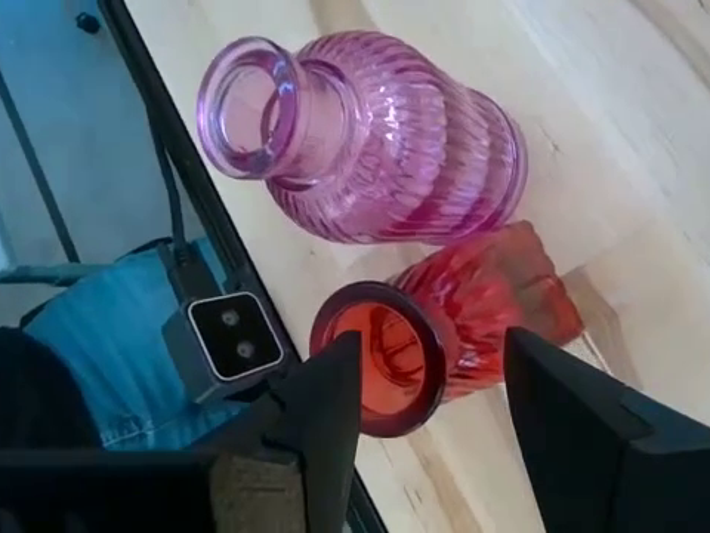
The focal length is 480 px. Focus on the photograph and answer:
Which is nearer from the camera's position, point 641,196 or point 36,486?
point 36,486

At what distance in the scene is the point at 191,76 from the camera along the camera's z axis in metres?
0.304

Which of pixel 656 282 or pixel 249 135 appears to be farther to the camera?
pixel 656 282

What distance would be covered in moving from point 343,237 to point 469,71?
11.6 centimetres

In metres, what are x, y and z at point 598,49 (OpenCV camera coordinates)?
(0.093, -0.083, 0.178)

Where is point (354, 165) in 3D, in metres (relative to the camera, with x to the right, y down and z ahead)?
(0.000, -0.025, 0.120)

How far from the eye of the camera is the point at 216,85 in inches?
4.34

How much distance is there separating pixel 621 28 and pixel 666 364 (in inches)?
5.02

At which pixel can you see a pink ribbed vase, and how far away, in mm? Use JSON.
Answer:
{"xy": [366, 133], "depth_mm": 119}

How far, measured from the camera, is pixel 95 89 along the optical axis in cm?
160.3

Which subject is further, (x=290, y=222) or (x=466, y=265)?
(x=290, y=222)

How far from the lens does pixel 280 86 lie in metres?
0.103

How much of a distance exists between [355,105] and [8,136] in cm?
227.2

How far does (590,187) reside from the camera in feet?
0.600

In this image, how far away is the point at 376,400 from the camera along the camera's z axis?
4.60 inches

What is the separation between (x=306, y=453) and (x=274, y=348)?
0.661ft

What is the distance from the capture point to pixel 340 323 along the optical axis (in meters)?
0.121

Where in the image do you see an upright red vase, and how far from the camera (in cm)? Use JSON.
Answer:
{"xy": [477, 320], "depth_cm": 13.6}

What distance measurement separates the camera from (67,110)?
5.570 feet
